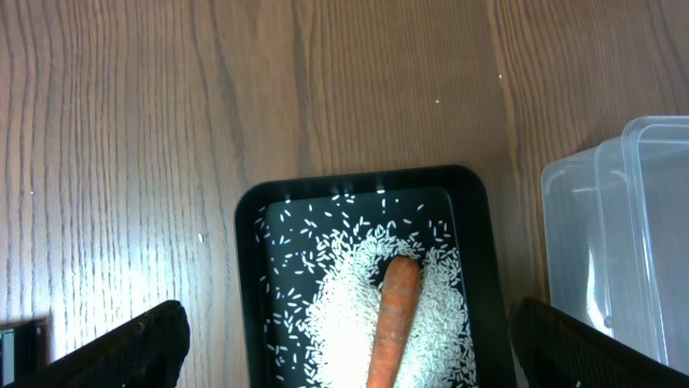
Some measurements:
Query: tool tip to the black tray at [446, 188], distance please
Answer in millimeters. A rough figure will do. Return JSON.
Result: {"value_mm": 225}
Query: How far ahead of the fingertips is the carrot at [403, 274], measured along the gripper's pointing direction (millimeters)? A rough figure will do. Return JSON.
Result: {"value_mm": 140}
Query: Gripper needs to go left or right to reach the carrot? Return JSON.
Result: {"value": "right"}
